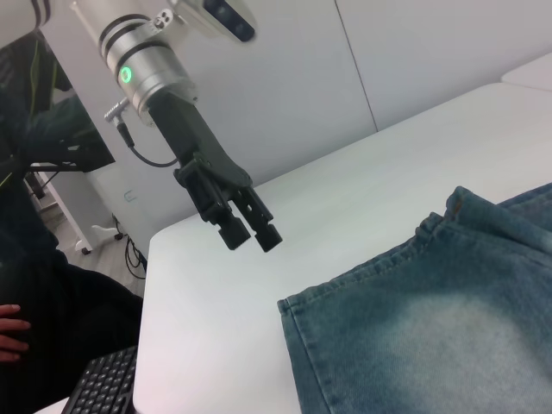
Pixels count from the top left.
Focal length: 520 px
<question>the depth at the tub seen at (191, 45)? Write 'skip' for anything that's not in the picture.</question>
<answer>skip</answer>
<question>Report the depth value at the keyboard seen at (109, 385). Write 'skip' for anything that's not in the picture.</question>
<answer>0.581 m</answer>
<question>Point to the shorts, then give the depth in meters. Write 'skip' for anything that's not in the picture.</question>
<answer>(430, 319), 0.400 m</answer>
